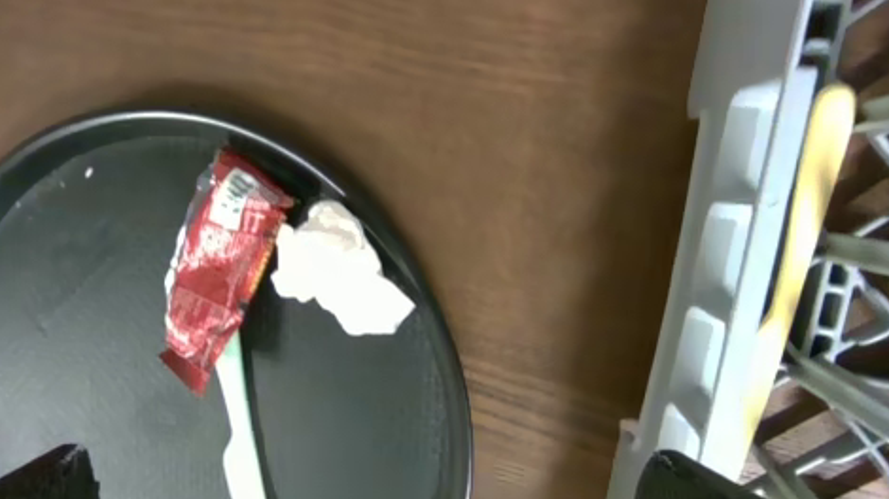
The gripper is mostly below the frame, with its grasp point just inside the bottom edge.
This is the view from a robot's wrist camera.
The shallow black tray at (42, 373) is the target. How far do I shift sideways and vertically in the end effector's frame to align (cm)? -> Move the gripper 21 centimetres left and 16 centimetres down.
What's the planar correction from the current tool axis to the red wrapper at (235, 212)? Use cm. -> To line the gripper up with the red wrapper at (235, 212) in its own frame, it should move 7 centimetres left and 4 centimetres down.
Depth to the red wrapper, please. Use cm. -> 33 centimetres or so.
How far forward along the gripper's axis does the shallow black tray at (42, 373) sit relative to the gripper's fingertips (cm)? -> 26 centimetres from the fingertips.
